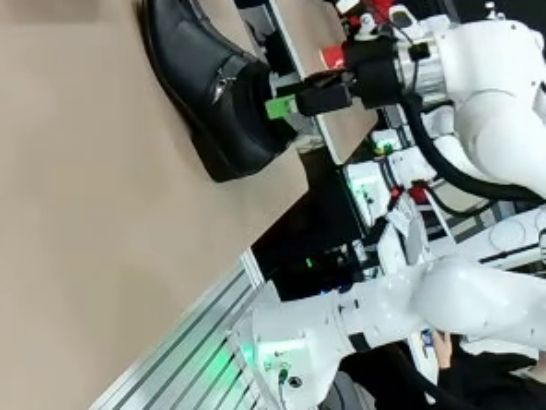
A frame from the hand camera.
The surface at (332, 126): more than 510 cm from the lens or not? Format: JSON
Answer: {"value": false}
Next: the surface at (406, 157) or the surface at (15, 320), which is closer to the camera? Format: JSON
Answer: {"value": "surface at (15, 320)"}
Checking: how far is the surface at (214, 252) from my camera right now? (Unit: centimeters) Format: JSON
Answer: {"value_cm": 77.3}
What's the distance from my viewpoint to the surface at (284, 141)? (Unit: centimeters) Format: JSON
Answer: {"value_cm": 86.9}
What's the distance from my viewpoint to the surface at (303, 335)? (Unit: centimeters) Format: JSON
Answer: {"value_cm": 105.8}
